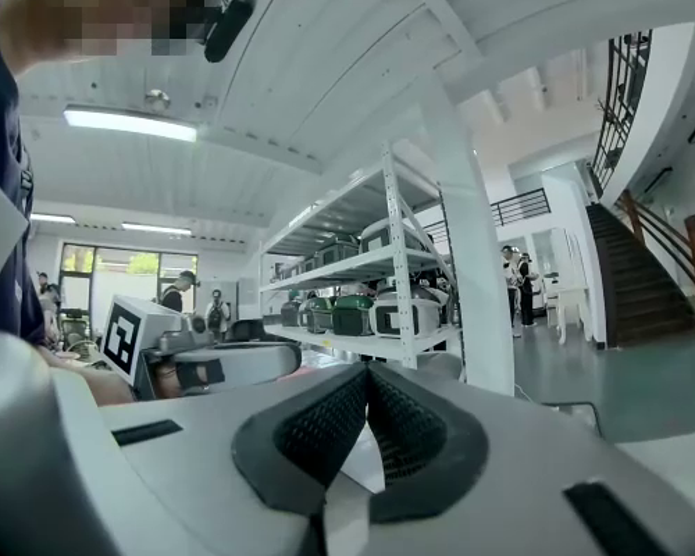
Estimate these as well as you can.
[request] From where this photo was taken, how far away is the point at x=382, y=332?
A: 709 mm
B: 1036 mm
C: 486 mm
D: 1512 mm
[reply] B
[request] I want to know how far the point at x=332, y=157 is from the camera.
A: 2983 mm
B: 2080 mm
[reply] B
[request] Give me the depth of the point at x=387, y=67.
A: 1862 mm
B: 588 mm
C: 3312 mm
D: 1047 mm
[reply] D
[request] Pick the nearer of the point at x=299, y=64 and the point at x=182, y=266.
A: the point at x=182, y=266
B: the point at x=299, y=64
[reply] B
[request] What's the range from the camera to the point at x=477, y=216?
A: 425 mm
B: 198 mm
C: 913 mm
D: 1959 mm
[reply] C
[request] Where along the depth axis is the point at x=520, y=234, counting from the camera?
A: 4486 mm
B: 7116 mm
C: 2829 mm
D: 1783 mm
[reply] A
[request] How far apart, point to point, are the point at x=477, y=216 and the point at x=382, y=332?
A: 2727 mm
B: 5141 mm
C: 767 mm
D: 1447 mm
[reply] C
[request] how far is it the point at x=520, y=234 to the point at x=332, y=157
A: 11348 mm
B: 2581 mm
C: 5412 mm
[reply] C
